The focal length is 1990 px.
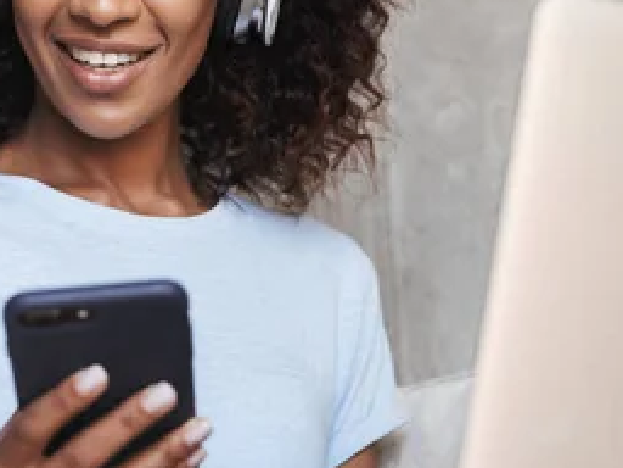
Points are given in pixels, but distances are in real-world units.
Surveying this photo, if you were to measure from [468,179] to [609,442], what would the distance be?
3.44 feet

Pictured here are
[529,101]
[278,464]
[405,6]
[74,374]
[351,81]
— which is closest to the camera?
[529,101]

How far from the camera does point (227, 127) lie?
165cm

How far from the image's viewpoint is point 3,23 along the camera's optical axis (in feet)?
5.14

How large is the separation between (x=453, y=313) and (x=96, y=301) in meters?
0.97

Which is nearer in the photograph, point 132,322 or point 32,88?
point 132,322

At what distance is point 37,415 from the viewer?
3.28 ft

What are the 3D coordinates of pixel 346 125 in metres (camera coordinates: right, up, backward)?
(0.03, 0.09, -1.74)

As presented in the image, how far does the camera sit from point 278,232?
5.14 ft

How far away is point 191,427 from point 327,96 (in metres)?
0.68

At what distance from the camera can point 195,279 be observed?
4.79 ft

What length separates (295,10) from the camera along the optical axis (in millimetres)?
1651

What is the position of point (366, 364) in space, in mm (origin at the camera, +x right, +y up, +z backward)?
(43, -102, -1577)

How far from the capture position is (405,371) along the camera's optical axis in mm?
2021

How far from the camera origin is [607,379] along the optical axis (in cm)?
92

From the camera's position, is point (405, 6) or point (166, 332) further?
point (405, 6)

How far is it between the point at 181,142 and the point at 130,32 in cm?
30

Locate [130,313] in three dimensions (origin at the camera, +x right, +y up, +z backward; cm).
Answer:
(-10, -4, -104)

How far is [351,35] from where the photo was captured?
1664 mm

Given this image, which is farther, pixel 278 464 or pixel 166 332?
pixel 278 464

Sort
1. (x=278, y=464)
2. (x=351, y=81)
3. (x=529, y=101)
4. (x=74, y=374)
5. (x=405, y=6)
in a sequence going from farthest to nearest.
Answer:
1. (x=405, y=6)
2. (x=351, y=81)
3. (x=278, y=464)
4. (x=74, y=374)
5. (x=529, y=101)

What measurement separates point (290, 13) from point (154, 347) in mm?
653

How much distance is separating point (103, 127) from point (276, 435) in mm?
251
